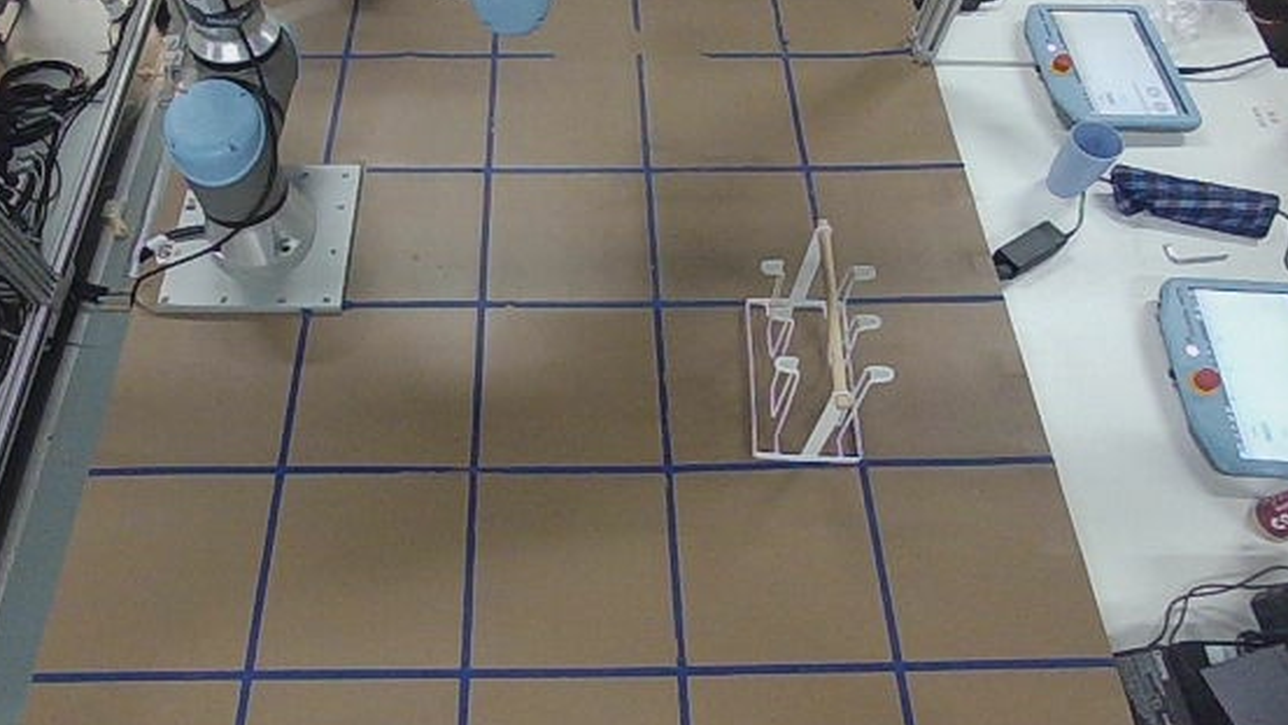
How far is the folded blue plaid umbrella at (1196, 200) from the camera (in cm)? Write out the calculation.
Opposite edges: (1115, 183), (1277, 217)
Real size: about 24.1 cm
Size in pixels = sqrt((1277 - 1115)^2 + (217 - 183)^2) = 166 px
Focal length: about 860 px
Depth = focal length * real size / size in pixels = 860 * 24.1 / 166 = 124.9 cm
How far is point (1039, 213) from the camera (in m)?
1.343
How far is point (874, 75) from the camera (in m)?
1.394
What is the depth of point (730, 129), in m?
1.339
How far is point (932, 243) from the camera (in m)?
1.225
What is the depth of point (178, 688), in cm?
93.6
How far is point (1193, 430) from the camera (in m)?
1.140
